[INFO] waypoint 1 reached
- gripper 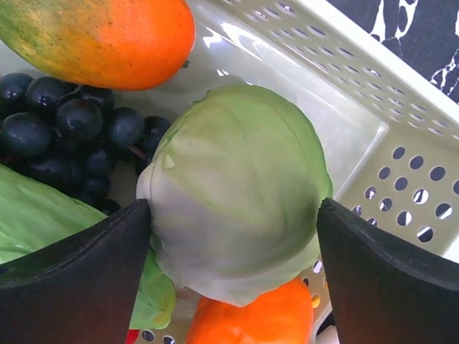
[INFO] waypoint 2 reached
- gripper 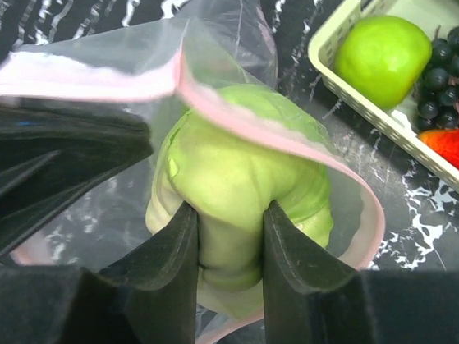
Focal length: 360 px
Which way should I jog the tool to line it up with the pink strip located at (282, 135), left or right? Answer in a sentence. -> To grasp the pink strip located at (282, 135), the jaws have to slide right.
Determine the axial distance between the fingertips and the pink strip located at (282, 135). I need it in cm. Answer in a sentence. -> The forward offset of the pink strip located at (282, 135) from the gripper's fingertips along the approach axis is 0.9 cm.
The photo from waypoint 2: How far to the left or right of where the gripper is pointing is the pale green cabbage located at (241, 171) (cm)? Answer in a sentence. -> Measured left/right from the fingertips, the pale green cabbage located at (241, 171) sits 0.3 cm to the right.
